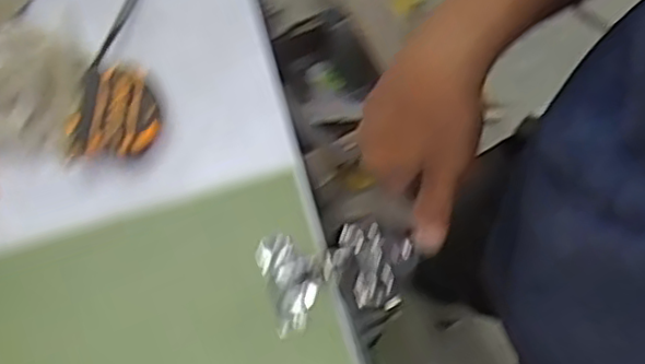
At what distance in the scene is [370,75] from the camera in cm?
139.6

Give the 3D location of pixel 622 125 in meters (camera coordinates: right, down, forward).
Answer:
(0.145, -0.028, 0.355)

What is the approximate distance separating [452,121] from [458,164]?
0.098ft

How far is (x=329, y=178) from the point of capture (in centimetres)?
128.8

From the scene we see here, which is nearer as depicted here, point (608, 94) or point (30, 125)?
point (608, 94)

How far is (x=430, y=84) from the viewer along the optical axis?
0.43m

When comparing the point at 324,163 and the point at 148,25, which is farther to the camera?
the point at 324,163

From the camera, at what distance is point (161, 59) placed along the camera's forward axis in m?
0.53

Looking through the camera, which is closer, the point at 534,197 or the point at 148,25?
the point at 534,197

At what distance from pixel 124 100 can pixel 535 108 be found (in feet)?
1.35

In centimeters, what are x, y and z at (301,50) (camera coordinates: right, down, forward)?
(-4.0, -24.7, 134.1)

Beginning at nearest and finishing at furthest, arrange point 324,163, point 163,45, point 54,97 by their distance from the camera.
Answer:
1. point 54,97
2. point 163,45
3. point 324,163

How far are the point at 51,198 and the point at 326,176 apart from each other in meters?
0.80

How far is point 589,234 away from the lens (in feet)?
1.18

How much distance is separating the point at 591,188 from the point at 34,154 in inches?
14.51

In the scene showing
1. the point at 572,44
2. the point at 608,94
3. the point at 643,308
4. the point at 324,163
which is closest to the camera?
the point at 643,308

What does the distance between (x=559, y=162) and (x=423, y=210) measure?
0.11 metres

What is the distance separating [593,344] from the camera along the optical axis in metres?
0.38

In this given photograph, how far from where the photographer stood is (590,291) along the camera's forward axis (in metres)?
0.36

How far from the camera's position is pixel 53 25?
1.718ft

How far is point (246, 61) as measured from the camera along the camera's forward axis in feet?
1.88

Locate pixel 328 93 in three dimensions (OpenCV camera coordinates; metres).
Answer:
(0.011, -0.171, 1.379)

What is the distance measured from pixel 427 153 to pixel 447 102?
0.119 ft
